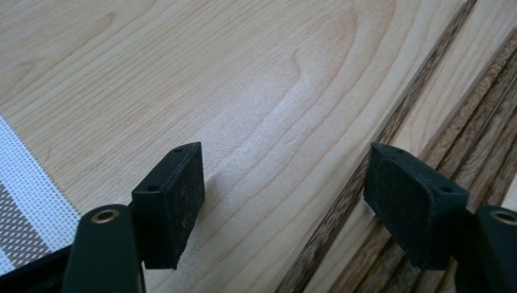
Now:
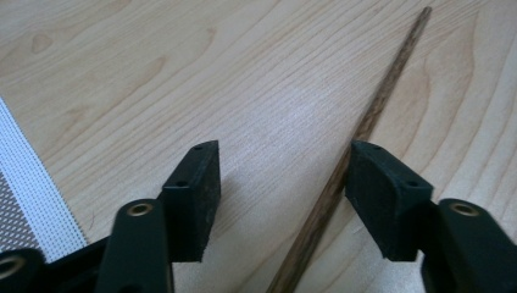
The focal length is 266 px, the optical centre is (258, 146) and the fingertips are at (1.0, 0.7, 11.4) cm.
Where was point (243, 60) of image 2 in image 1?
[188, 12]
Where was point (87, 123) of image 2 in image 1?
[39, 73]
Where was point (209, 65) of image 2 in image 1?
[156, 17]
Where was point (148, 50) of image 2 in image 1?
[97, 8]
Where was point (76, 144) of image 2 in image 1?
[29, 91]
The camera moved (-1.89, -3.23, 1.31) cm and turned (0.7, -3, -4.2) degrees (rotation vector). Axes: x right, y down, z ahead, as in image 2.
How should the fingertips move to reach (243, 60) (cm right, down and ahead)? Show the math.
In image 1: (188, 12)
Lens distortion: small
Corrected for the turn = (188, 12) rotated by (-0.7, 3, 4.2) degrees = (213, 13)
Shift in y = 13 - 60 = -47 px
Pixels from centre = 13 - 146 = -133 px
Depth = (focal length × move down - pixels from centre × move ahead) / shift = (266 × (-3.23) - (-133) × 1.31) / (-47) = (-859.18 - (-174.23)) / (-47) = -684.95 / (-47) = 14.6 cm
Right of the camera = (x - centre x) × depth / focal length = (243 - 258) × 14.6 / 266 = -0.8 cm
Down from the camera = (y - centre y) × depth / focal length = (60 - 146) × 14.6 / 266 = -4.7 cm
From the fingertips = (right, down, depth) - fingertips = (-0.8, -4.7, 14.6) - (1.0, 0.7, 11.4) = (-1.8, -5.4, 3.2) cm
If I closed now, would that point be between the fingertips? no
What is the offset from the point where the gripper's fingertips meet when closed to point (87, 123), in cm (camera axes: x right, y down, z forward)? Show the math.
In image 1: (39, 73)
Lens distortion: small
Corrected for the turn = (39, 73) rotated by (-0.7, 3, 4.2) degrees = (68, 65)
Shift in y = 65 - 123 = -58 px
Pixels from centre = 65 - 146 = -81 px
Depth = (focal length × move down - pixels from centre × move ahead) / shift = (266 × (-3.23) - (-81) × 1.31) / (-58) = (-859.18 - (-106.11)) / (-58) = -753.07 / (-58) = 13.0 cm
Right of the camera = (x - centre x) × depth / focal length = (87 - 258) × 13.0 / 266 = -8.4 cm
Down from the camera = (y - centre y) × depth / focal length = (123 - 146) × 13.0 / 266 = -1.1 cm
From the fingertips = (right, down, depth) - fingertips = (-8.4, -1.1, 13.0) - (1.0, 0.7, 11.4) = (-9.4, -1.8, 1.6) cm
If I closed now, would that point be between the fingertips? no
